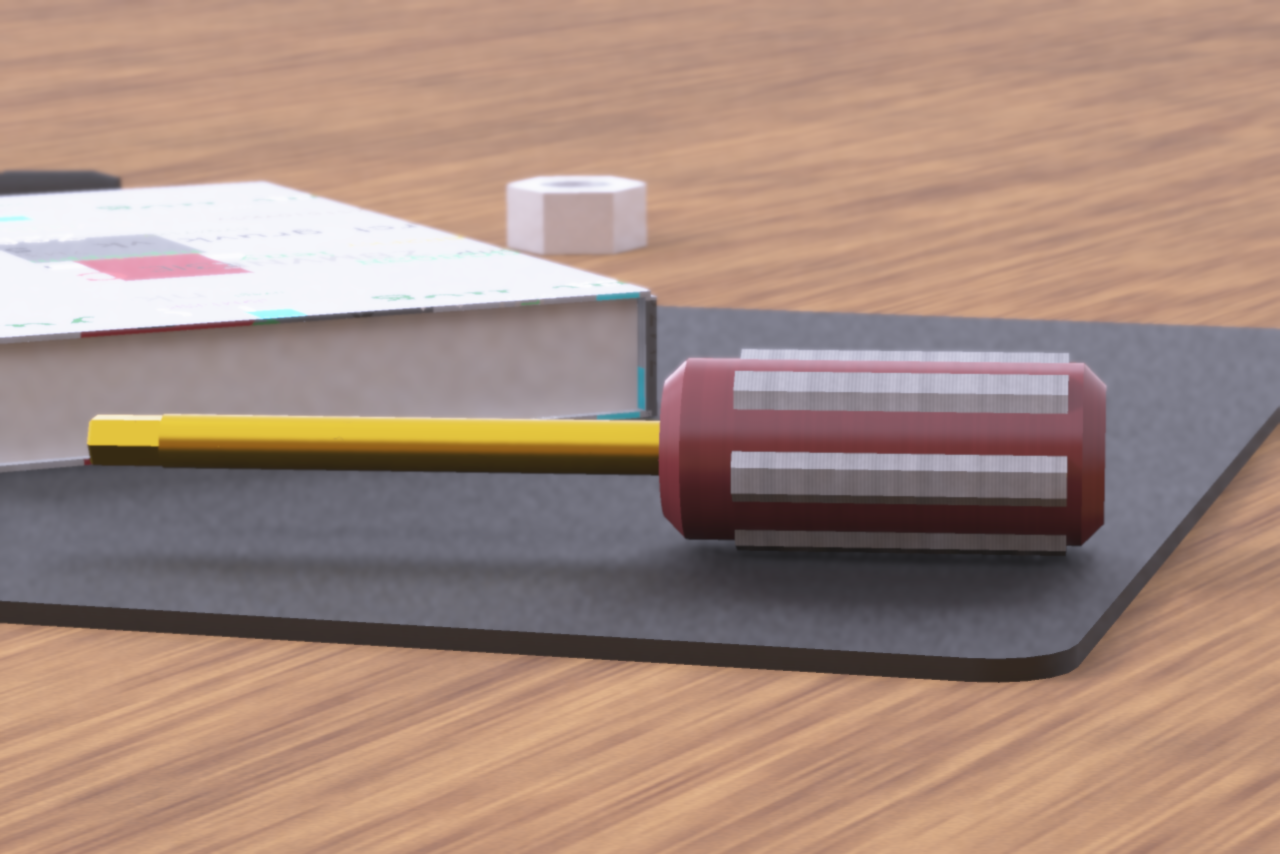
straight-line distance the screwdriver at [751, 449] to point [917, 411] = 2.2 centimeters
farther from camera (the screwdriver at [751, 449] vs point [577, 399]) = Point [577, 399]
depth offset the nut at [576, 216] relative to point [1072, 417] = 33.7 centimeters
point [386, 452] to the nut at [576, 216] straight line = 32.4 centimeters
